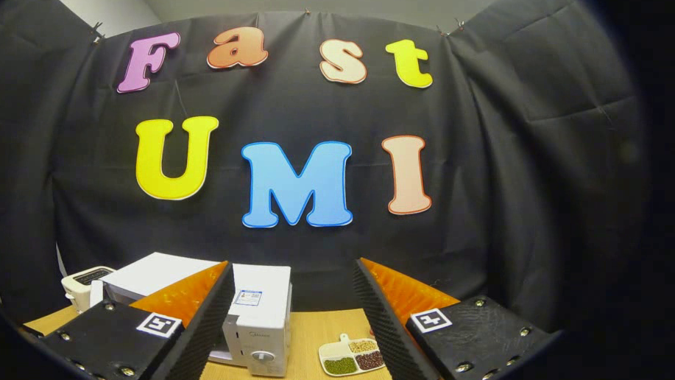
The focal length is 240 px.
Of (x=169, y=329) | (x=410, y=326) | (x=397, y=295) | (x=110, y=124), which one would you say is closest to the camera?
(x=169, y=329)

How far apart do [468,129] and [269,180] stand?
804 mm

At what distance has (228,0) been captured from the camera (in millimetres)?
1234

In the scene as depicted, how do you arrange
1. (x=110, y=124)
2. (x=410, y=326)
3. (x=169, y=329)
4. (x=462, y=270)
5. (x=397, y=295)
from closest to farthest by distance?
(x=169, y=329)
(x=410, y=326)
(x=397, y=295)
(x=110, y=124)
(x=462, y=270)

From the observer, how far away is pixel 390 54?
0.823m

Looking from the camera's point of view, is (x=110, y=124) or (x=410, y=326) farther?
(x=110, y=124)

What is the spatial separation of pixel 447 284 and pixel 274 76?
3.605ft

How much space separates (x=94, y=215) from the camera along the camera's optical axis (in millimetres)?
499

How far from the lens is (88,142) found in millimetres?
485

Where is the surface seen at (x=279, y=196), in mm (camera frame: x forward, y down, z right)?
(713, 26, -178)

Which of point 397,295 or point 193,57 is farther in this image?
point 193,57

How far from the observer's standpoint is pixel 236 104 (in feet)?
2.184

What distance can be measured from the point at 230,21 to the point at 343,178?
842 millimetres

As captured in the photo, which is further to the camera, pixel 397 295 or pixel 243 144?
pixel 243 144

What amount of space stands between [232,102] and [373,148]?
0.503 metres

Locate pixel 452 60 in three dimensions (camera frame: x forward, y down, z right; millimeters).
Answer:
(864, -655, 590)

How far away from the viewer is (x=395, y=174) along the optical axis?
80.0cm

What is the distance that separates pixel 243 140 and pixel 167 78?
411 millimetres

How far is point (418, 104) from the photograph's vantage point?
2.739 ft

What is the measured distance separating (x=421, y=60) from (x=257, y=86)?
722mm

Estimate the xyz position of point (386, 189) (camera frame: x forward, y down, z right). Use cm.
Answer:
(79.2, 0.1, 16.8)

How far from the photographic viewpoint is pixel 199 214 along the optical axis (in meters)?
0.643

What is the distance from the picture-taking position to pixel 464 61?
0.822 m
